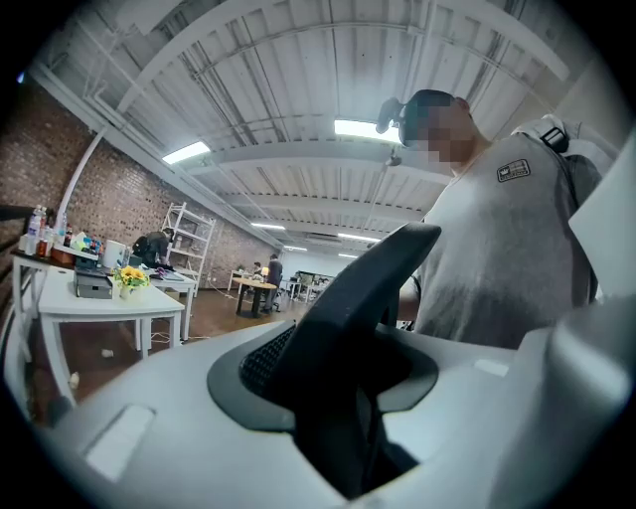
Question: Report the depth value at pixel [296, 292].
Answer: 526.3 centimeters.

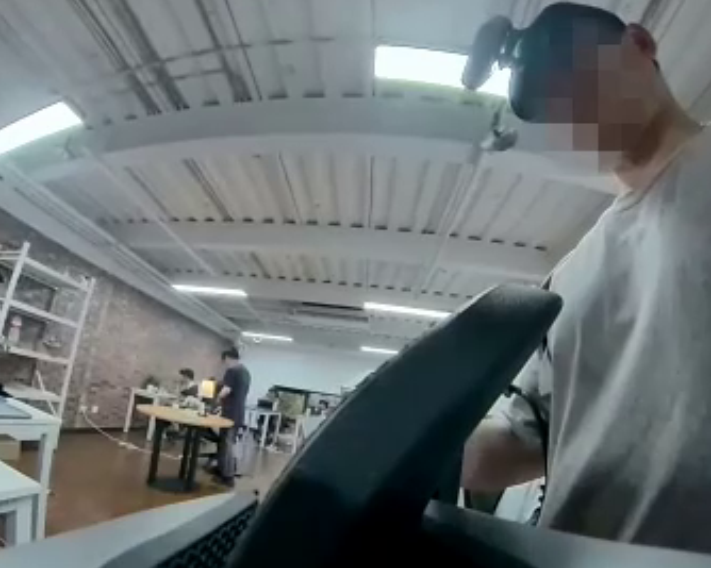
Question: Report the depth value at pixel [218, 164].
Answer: 274.4 centimeters.

